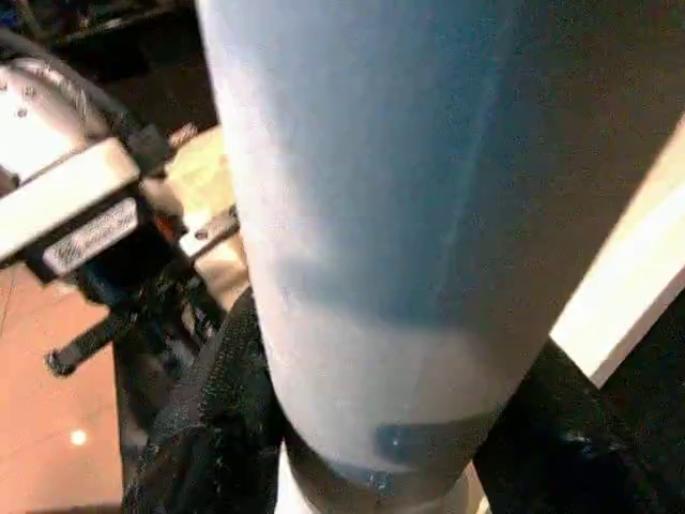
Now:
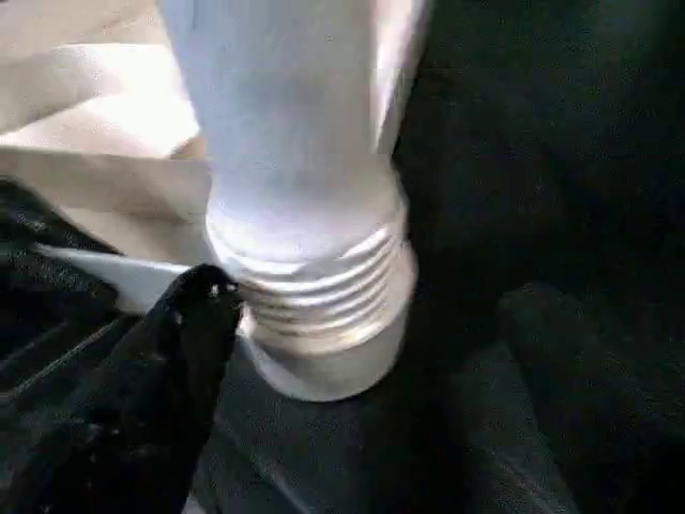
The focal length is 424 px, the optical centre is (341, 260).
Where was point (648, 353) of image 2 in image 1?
out of view
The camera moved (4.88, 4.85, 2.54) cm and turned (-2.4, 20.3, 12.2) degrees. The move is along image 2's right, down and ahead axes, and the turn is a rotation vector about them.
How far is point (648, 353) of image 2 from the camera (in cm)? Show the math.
Match in image 1: out of view, so can't triangulate
Depth ≈ 15.6 cm
